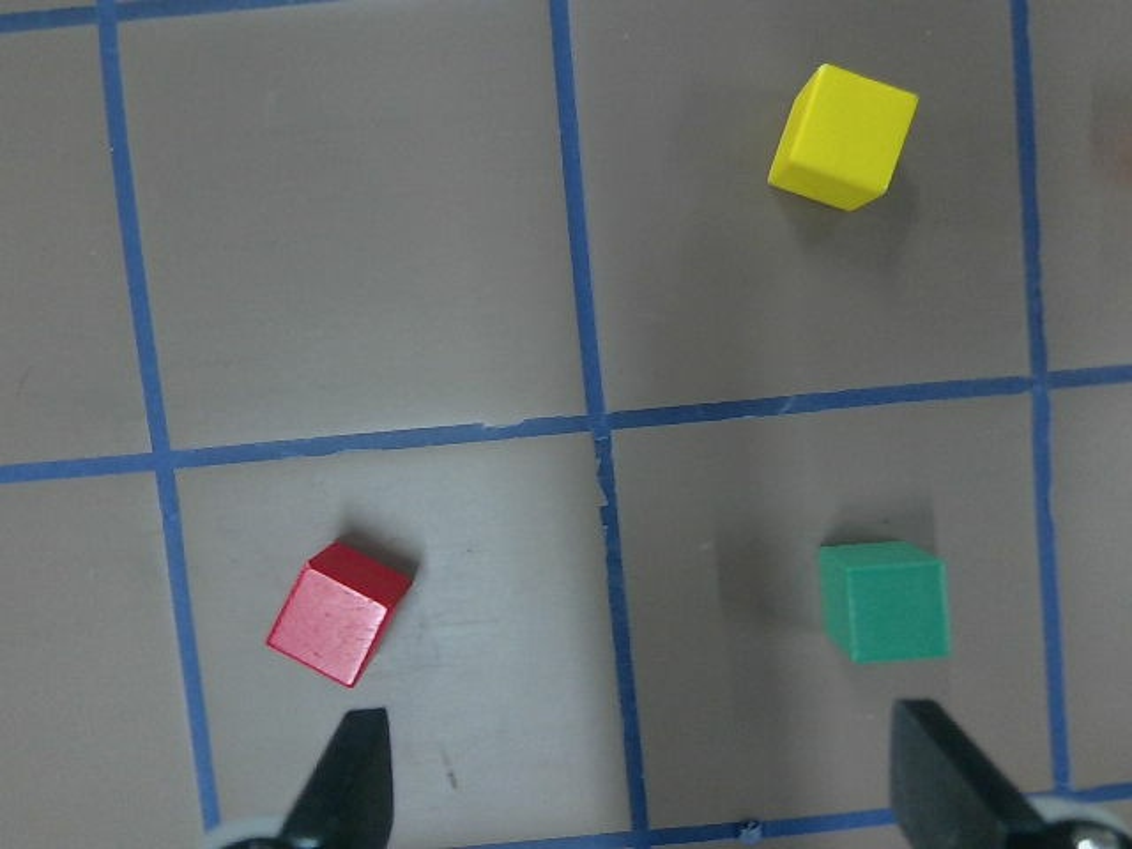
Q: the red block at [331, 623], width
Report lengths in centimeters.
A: 5.0 cm
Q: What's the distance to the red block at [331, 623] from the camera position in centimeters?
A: 39.9 cm
